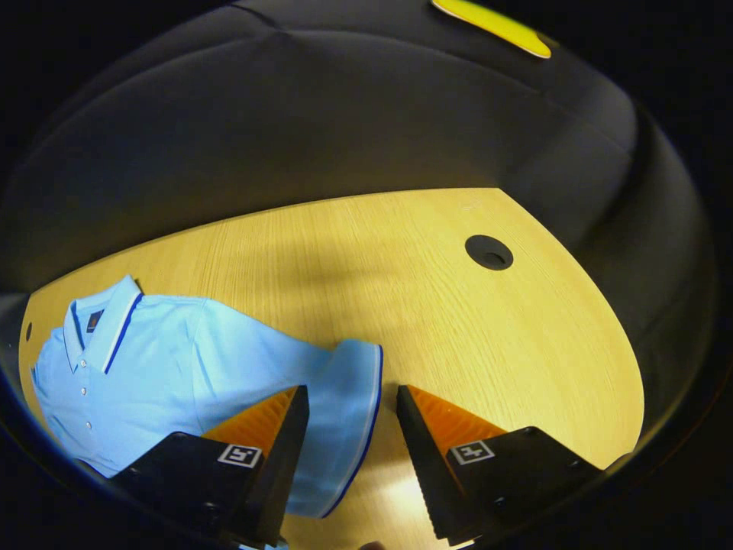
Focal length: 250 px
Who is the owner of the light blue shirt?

The photo does not show who owns the shirt.

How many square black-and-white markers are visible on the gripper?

Two markers.

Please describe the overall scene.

A light blue collared shirt with dark blue and white trim lies on a light wooden table. Black and orange gripper fingers extend into view from the bottom, and a dark surface surrounds the far side of the table.

Tell me how far into the scene the spot at x=349, y=226 sits, measured from the camera.

Approx. 9.8 inches

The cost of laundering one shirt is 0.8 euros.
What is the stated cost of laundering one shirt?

0.8 euros.

what is distance of the sleeve located at x=347, y=412 to the camera

Approx. 4.9 inches

